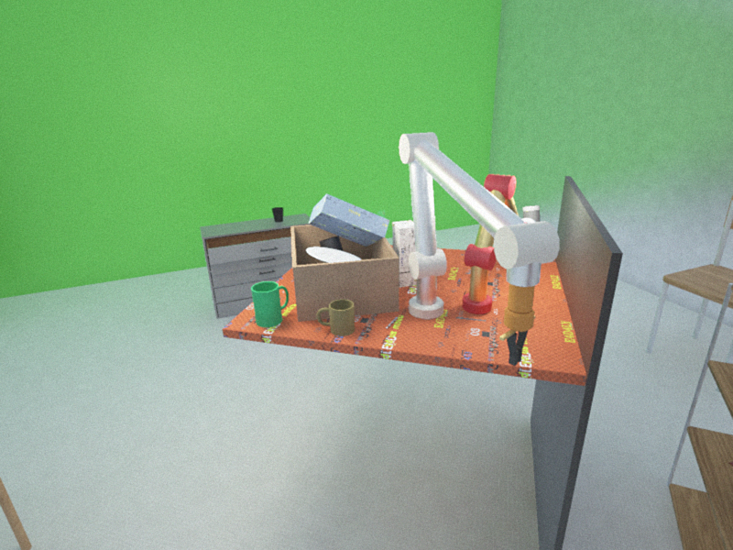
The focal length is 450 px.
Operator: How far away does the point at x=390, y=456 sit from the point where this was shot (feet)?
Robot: 6.2
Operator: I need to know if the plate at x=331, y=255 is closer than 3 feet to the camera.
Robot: No
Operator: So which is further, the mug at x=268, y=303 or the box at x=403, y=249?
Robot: box
